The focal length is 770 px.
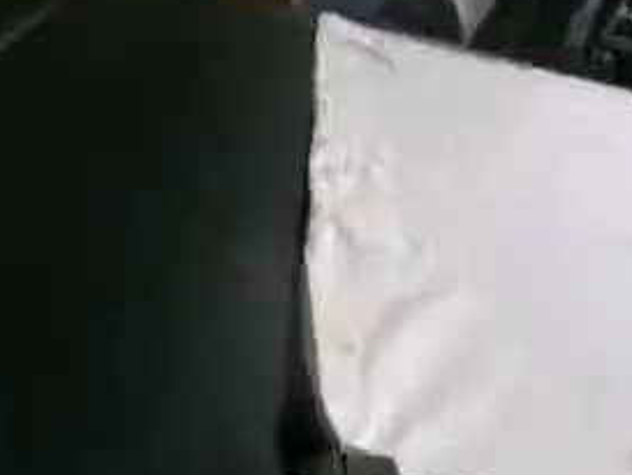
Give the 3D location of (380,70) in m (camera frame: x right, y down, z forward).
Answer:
(0.044, -0.113, 0.532)

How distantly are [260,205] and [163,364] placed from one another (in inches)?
4.94

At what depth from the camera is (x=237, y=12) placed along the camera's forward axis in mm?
606

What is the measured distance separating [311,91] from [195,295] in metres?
0.243

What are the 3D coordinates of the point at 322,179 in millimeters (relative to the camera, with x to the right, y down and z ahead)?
(3, -28, 383)

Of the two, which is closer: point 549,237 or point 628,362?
point 628,362

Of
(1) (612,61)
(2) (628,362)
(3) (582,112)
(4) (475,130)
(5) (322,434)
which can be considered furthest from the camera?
(1) (612,61)

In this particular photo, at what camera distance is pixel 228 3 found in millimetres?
618

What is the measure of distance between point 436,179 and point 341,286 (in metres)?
0.125

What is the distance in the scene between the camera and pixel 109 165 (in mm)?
361

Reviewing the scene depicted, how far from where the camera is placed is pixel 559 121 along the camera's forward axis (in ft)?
1.717

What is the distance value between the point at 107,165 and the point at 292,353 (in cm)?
14.5

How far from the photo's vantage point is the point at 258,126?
438 mm

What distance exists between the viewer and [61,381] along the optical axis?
23.9 centimetres

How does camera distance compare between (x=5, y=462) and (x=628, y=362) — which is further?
(x=628, y=362)

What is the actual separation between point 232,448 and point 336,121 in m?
0.258

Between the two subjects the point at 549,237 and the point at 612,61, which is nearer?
the point at 549,237

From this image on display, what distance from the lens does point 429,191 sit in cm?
39.0

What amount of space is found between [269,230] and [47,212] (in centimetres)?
9.5

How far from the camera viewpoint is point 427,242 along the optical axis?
0.345 meters

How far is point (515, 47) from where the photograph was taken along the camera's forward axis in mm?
1707

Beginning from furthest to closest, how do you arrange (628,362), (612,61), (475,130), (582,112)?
1. (612,61)
2. (582,112)
3. (475,130)
4. (628,362)

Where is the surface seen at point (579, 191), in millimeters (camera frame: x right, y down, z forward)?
(147, -25, 429)
